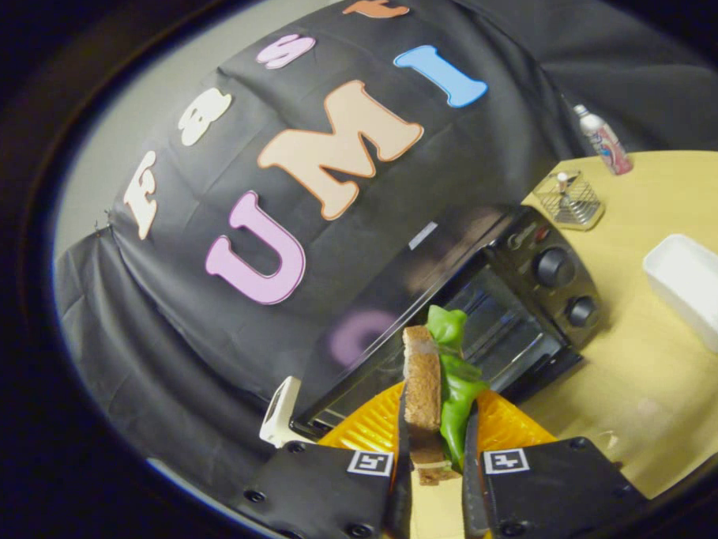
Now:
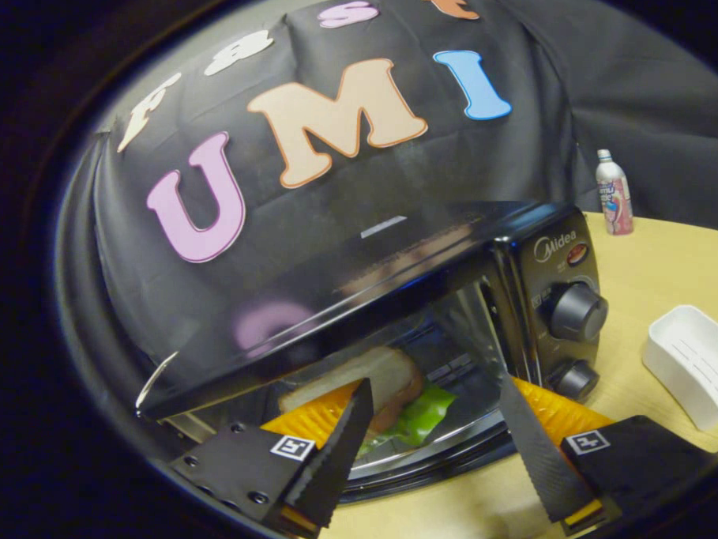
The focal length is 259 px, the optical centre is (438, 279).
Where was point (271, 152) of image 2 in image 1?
[302, 196]
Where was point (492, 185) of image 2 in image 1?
[501, 160]
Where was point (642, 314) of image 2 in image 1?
[645, 247]
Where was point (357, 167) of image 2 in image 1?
[380, 183]
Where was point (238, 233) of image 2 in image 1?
[303, 268]
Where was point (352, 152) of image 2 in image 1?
[371, 173]
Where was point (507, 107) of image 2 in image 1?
[483, 85]
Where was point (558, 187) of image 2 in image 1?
[561, 142]
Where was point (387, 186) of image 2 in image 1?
[413, 190]
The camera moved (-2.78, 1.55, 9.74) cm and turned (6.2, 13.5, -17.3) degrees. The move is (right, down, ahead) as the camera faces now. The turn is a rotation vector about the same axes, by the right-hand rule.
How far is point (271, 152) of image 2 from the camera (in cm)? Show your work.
Match in image 1: (302, 196)
Lens distortion: too large to triangulate
Depth by eye ~ 42.2 cm
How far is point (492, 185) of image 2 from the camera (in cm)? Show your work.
Match in image 1: (501, 160)
Lens distortion: too large to triangulate
Depth by eye ~ 67.6 cm
